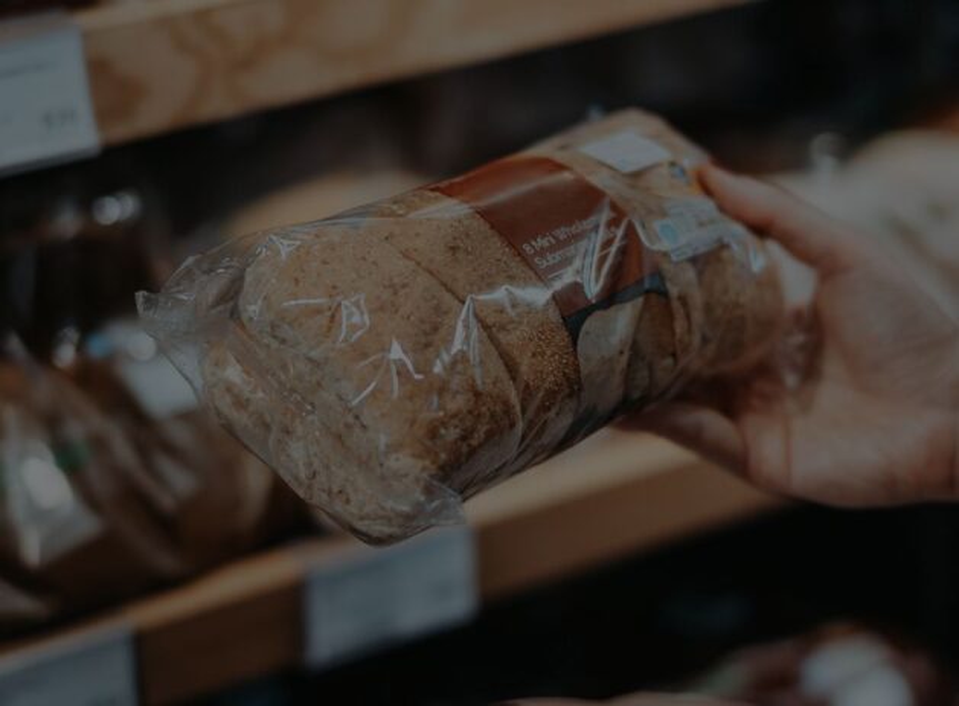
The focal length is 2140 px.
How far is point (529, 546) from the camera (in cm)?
105.8
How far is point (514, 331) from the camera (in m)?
0.750
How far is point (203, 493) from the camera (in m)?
0.978
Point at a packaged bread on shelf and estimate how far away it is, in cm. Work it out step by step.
Location: (468, 320)
Edge pixels: (203, 394), (756, 243)
Span in the image = sqrt((756 - 203)**2 + (394 - 243)**2) = 573 px
Real span ~ 20.4 cm
Distance from the camera = focal length * real span / span in the image = 2140 * 20.4 / 573 = 76.2 cm
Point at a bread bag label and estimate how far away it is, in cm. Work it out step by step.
Location: (563, 232)
Edge pixels: (474, 171), (642, 293)
Span in the image = sqrt((642 - 474)**2 + (293 - 171)**2) = 208 px
Real span ~ 7.5 cm
Distance from the camera = focal length * real span / span in the image = 2140 * 7.5 / 208 = 77.2 cm
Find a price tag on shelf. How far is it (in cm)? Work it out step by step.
Location: (389, 595)
Edge pixels: (305, 632), (474, 558)
Span in the image = sqrt((474 - 305)**2 + (632 - 558)**2) = 184 px
Real span ~ 8.8 cm
Distance from the camera = focal length * real span / span in the image = 2140 * 8.8 / 184 = 102.3 cm
